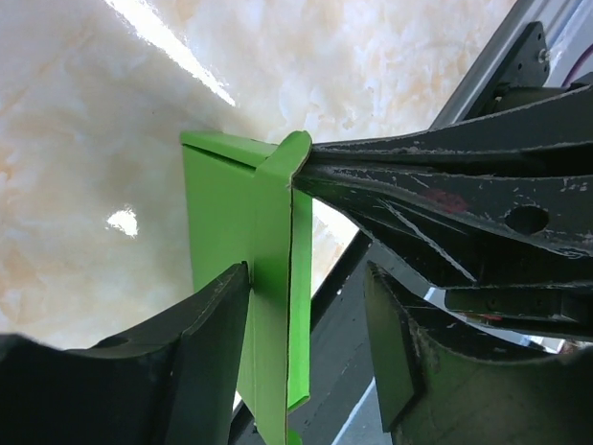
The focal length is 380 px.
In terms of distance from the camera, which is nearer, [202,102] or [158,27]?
[158,27]

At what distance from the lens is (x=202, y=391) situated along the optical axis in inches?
3.41

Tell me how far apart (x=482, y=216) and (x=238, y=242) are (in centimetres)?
9.5

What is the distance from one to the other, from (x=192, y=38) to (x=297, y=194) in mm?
101

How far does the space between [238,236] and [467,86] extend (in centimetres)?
28.4

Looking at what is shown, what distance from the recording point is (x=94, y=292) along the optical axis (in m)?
0.19

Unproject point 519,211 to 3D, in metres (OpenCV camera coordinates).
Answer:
(0.057, -0.003, 0.094)

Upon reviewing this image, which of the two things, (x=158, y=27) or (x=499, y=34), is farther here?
(x=499, y=34)

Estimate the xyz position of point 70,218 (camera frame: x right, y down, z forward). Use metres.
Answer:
(-0.106, -0.002, 0.176)

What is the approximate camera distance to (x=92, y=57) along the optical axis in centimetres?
16.2

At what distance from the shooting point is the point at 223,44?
7.66 inches

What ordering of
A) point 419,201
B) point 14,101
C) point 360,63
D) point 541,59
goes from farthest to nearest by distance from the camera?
point 541,59
point 360,63
point 14,101
point 419,201

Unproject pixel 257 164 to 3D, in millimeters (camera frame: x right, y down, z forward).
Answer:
(-15, -21, 139)

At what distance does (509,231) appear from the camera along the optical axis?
9.4 cm

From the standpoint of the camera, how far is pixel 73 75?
0.16 metres

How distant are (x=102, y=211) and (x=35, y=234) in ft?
0.10

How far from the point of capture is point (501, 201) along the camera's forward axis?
0.10 metres

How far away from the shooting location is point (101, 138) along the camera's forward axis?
6.84 inches

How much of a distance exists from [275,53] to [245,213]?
115 mm

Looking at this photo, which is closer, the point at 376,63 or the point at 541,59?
the point at 376,63

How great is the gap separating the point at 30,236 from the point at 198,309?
0.12m

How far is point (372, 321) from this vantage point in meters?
0.13

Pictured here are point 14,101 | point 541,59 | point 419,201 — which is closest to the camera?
point 419,201
